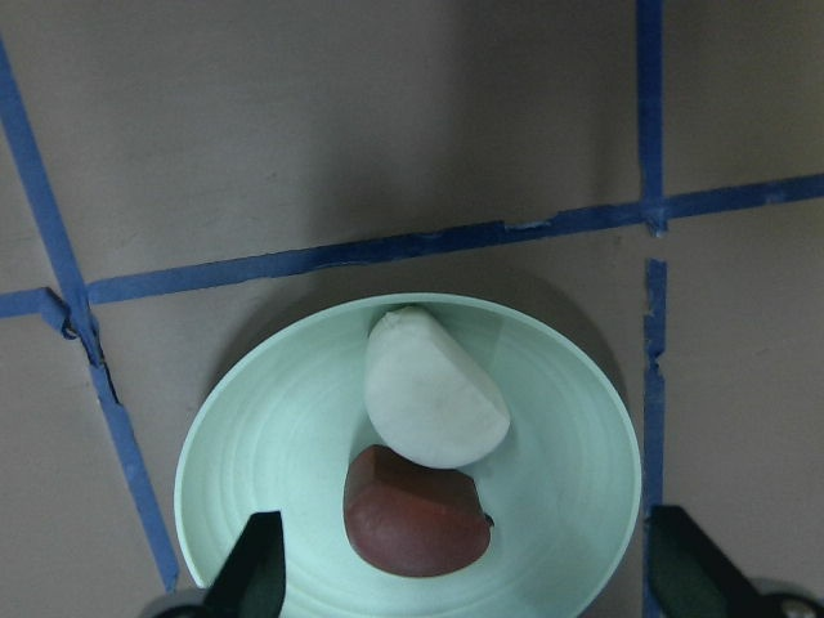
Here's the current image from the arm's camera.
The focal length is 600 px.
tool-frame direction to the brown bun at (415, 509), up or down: down
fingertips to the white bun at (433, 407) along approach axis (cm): 6.2
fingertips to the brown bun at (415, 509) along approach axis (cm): 7.5
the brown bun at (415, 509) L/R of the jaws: left
